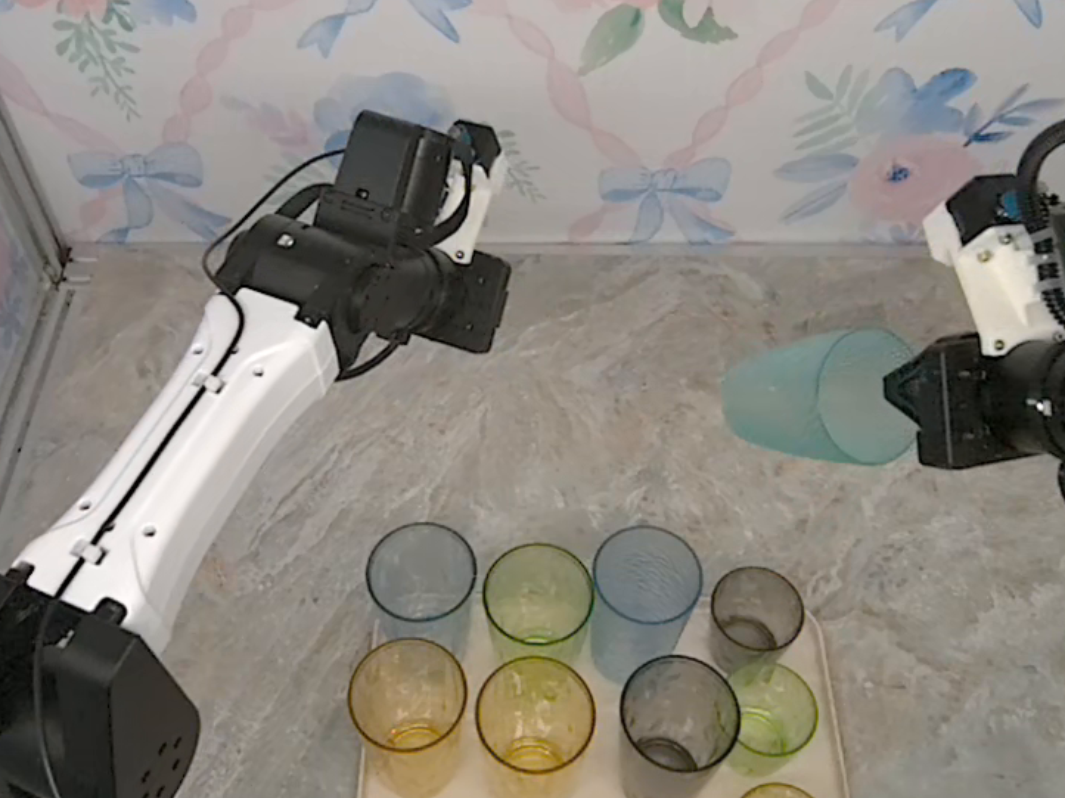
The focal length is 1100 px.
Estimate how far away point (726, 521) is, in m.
1.031
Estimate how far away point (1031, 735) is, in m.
0.896
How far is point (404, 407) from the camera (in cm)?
111.3
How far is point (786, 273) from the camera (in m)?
1.241
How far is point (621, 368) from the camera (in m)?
1.148
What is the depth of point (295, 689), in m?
0.919
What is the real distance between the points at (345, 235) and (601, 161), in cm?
61.8
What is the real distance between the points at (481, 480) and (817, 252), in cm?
49.2
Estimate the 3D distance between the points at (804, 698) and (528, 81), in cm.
64.5
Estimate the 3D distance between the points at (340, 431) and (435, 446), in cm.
9.7
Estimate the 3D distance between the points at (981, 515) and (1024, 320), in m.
0.524
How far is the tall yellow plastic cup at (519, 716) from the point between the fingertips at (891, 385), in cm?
36.9
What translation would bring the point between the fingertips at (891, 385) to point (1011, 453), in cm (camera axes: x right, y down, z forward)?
3.1, 3.4, -9.3
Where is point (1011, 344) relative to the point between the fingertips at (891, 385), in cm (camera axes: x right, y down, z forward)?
2.8, -2.3, -9.9
